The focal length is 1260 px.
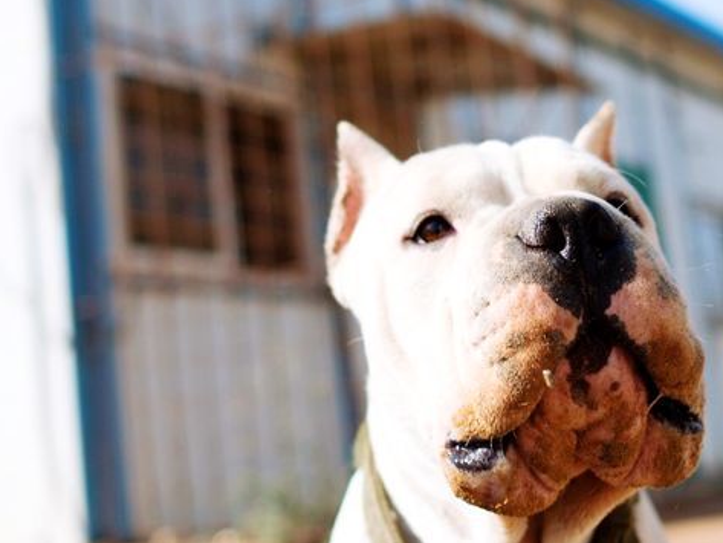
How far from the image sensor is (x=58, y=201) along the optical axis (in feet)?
27.1

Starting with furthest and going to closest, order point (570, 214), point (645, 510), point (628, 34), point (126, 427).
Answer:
point (628, 34) > point (126, 427) > point (645, 510) > point (570, 214)

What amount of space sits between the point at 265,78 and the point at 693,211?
690 centimetres

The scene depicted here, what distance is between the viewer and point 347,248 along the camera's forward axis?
2395 mm

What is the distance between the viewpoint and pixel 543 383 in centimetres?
166

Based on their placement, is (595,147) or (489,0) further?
(489,0)

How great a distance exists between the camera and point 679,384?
175cm

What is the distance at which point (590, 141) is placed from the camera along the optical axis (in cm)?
248

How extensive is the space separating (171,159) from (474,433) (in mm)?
7728

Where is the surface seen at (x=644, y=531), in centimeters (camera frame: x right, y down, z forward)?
(52, 47, 232)

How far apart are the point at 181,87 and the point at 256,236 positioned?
1.30 metres

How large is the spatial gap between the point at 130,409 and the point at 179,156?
1.94 meters

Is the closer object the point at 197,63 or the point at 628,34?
the point at 197,63

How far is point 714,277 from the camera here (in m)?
15.1

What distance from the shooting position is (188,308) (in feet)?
29.3

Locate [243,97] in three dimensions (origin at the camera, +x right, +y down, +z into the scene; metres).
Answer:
(-0.88, -1.32, 9.70)

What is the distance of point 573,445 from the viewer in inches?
68.2

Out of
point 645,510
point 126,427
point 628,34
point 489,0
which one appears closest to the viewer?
point 645,510

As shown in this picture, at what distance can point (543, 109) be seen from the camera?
1257cm

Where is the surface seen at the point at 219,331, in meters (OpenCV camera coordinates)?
(-0.97, 0.40, 9.17)

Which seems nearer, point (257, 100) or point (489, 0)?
point (257, 100)

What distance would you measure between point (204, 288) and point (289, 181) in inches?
57.1

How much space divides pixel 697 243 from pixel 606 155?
41.8ft
